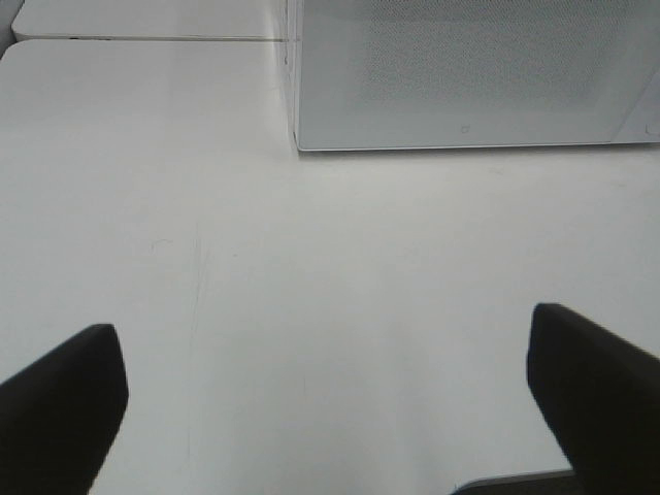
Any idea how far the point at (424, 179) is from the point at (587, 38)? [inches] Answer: Estimated: 7.6 inches.
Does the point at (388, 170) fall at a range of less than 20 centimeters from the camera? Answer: no
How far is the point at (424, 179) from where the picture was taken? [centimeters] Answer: Looks like 52.9 centimeters.
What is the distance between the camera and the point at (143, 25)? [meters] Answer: The point at (143, 25) sits about 0.693 meters away.
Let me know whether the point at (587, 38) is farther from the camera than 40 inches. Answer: no
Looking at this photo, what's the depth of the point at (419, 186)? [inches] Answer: Estimated at 20.6 inches.
